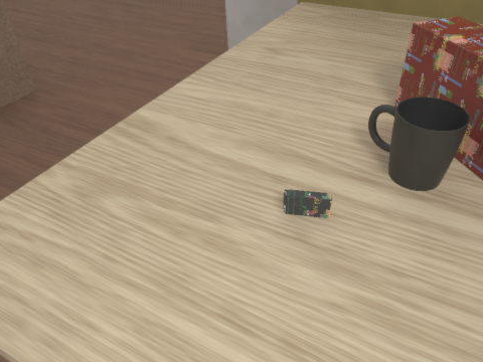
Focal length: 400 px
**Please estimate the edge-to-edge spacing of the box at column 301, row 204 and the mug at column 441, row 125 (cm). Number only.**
9.6

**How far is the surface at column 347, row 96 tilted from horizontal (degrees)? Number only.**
0

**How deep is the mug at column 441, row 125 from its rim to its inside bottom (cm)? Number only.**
8.0

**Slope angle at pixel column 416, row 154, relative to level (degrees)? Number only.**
86

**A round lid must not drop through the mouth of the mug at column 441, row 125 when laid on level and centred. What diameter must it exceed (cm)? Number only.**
7.5

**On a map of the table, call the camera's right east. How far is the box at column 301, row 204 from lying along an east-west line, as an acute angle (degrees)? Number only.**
11

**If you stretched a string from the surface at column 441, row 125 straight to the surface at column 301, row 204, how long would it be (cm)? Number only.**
20.3

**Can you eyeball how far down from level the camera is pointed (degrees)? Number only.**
39

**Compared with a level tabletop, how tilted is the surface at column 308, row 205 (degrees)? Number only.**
90

